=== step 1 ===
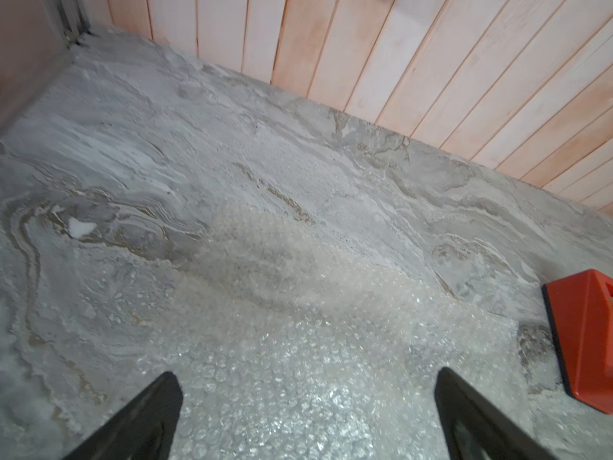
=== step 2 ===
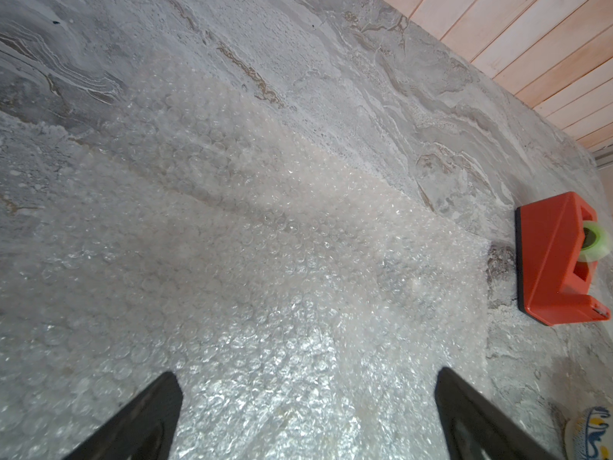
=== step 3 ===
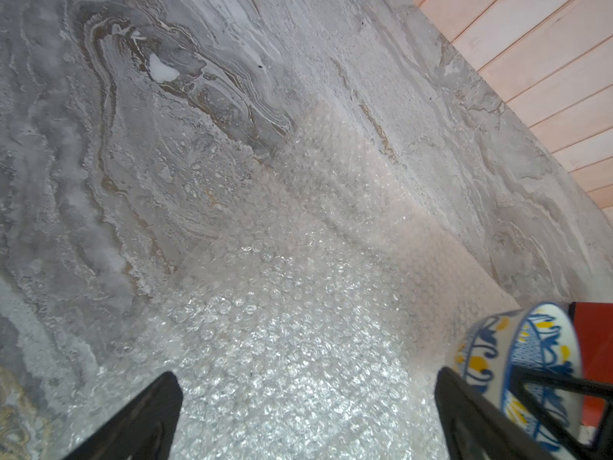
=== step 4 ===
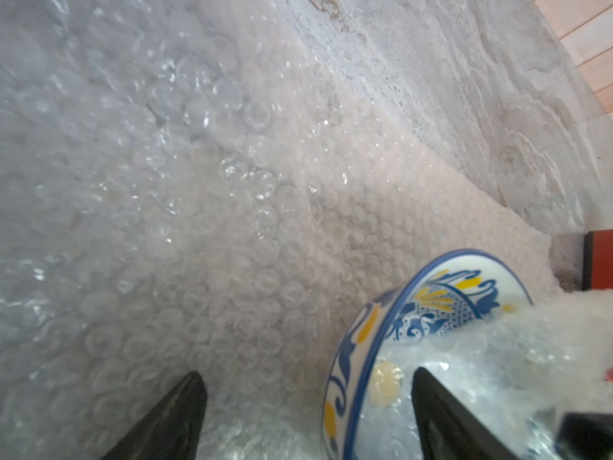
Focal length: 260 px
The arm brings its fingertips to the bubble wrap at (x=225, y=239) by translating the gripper 3.5 cm to the left, 3.8 cm up and 3.4 cm forward.
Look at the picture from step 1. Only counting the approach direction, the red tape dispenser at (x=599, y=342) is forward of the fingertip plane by 15.6 cm.
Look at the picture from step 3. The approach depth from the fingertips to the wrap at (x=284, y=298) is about 9.8 cm.
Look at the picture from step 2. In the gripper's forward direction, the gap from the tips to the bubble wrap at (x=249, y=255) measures 10.6 cm.
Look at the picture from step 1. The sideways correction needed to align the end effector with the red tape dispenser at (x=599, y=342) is 34.7 cm to the right.
